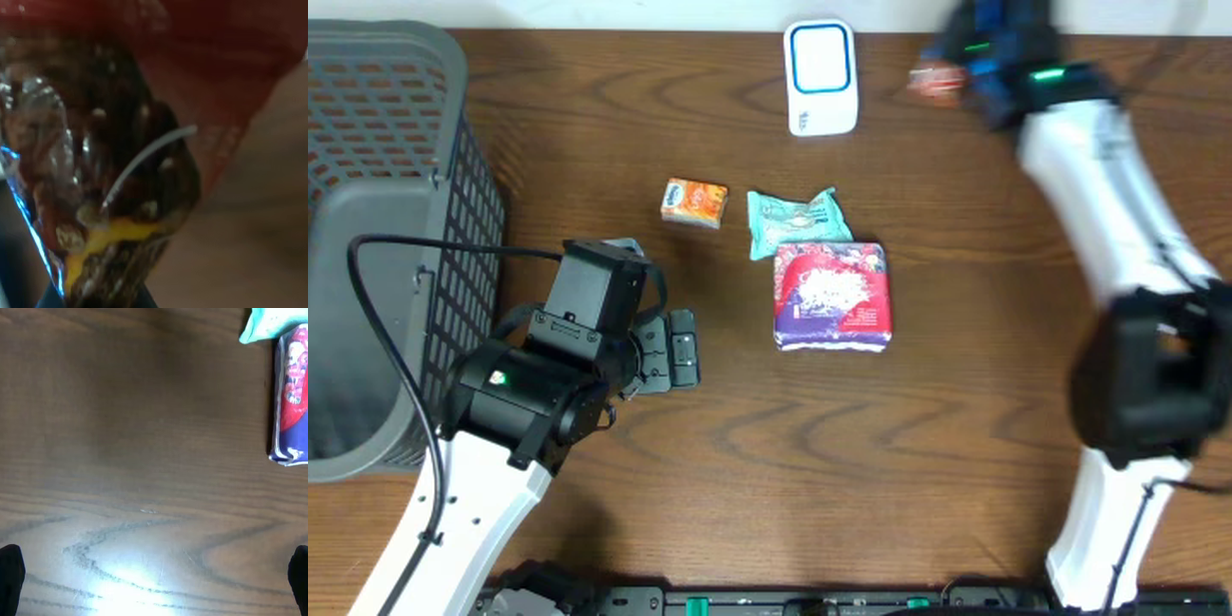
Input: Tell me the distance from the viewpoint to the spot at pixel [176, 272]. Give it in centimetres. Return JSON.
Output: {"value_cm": 28.8}
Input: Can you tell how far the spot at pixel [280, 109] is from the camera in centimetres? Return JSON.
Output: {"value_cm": 33.2}
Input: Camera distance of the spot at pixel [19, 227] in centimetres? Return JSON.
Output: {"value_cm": 32.2}
